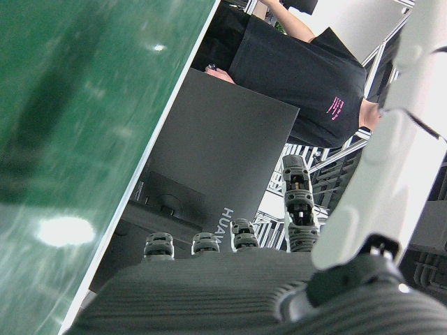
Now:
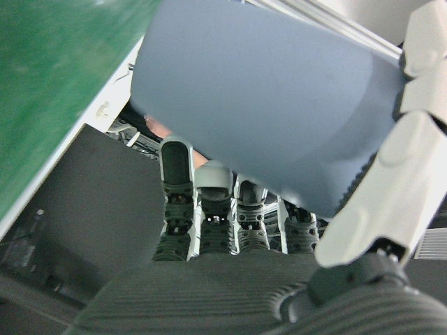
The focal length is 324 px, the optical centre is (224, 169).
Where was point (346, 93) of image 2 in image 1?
out of view
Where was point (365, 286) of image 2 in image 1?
on the gripper
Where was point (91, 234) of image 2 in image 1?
[194, 165]
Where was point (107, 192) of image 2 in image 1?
[205, 125]
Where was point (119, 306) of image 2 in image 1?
on the gripper
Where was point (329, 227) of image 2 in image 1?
on the gripper
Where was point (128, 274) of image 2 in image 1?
on the gripper
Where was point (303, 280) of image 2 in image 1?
on the gripper
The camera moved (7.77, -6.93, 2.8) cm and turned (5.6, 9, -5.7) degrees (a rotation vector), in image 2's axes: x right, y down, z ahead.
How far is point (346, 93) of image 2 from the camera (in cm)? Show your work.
In image 1: out of view, so can't triangulate
Depth ~ 9.7 cm
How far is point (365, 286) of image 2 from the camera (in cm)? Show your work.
In image 1: it moves with the camera, so can't triangulate
Depth ~ 6.2 cm
